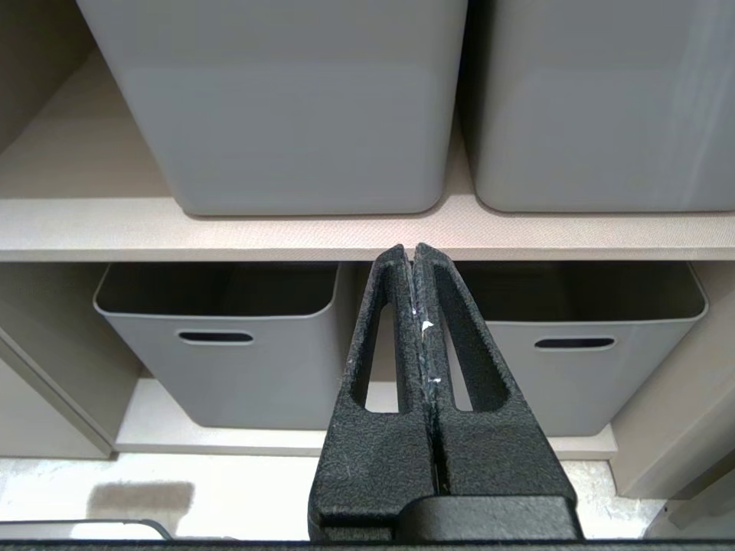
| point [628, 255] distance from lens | 39.4 centimeters |
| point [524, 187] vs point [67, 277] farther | Point [67, 277] |
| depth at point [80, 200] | 44.9 centimeters |
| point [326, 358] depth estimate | 55.4 centimeters |
